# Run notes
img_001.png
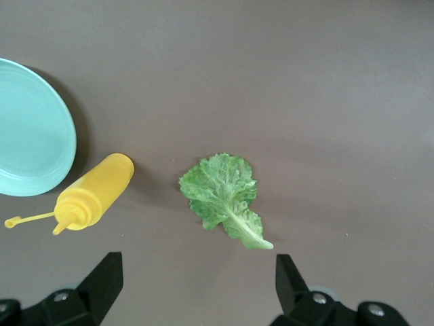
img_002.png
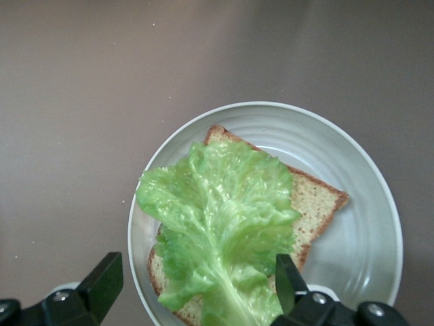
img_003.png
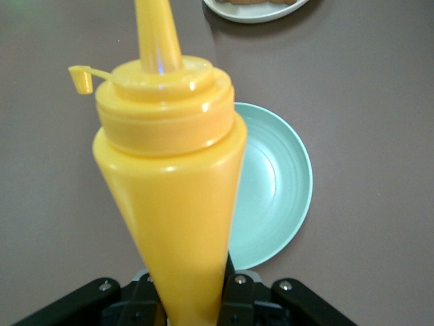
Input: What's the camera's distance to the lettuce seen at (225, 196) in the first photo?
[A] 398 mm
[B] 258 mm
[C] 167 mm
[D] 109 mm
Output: A
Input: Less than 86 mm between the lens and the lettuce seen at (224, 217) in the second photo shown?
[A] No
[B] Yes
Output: A
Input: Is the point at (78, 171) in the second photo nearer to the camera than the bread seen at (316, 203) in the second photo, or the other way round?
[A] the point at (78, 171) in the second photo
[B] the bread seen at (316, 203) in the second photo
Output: B
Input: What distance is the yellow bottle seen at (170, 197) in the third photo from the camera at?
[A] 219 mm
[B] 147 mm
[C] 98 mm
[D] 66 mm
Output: D
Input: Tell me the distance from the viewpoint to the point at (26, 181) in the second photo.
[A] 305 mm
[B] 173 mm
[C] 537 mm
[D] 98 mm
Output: A
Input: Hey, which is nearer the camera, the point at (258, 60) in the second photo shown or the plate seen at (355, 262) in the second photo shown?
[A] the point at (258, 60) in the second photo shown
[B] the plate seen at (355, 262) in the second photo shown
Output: B
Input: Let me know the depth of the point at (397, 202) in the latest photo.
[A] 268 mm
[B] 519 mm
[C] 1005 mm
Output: A
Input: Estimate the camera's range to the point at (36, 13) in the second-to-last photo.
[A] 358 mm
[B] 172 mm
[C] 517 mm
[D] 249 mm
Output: A
